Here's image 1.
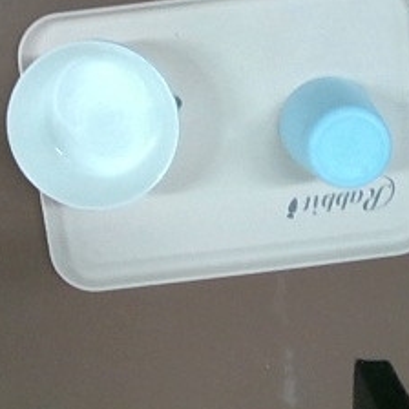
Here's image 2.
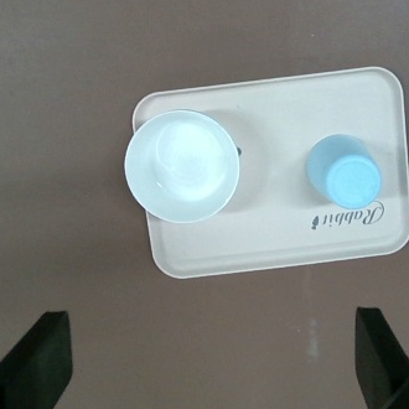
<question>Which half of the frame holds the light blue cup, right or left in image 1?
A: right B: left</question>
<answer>A</answer>
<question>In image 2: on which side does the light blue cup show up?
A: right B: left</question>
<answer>A</answer>
